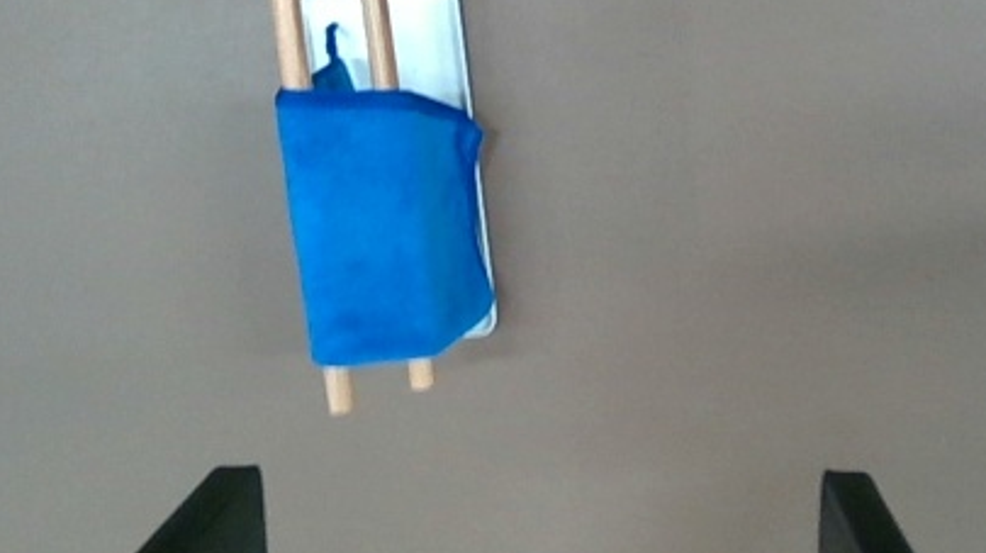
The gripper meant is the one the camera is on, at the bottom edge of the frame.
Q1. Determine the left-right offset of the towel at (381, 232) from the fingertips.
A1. Left: 11 cm

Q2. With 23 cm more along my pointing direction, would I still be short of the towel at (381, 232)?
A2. Yes

